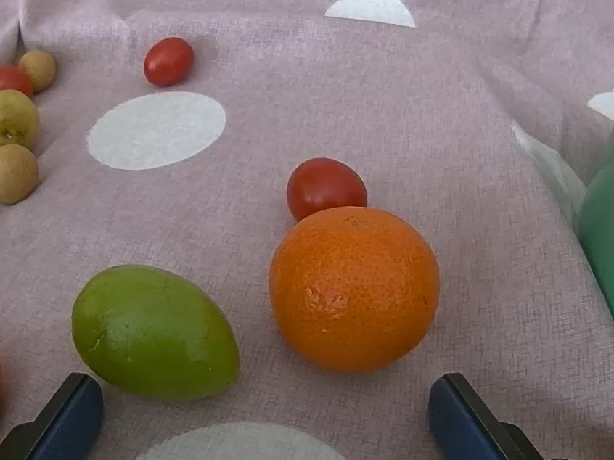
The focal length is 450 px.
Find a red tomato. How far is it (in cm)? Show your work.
Location: (326, 189)
Edge pixels: (286, 194), (360, 177)
Apparent span = sqrt((360 - 286)^2 + (194 - 177)^2) = 76 px
True span ≈ 2.6 cm
Depth = focal length * true span / apparent span = 450 * 2.6 / 76 = 15.4 cm
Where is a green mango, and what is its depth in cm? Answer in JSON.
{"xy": [154, 332], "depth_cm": 10.0}
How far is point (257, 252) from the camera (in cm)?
15.5
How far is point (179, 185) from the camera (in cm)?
18.0
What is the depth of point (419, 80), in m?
0.21
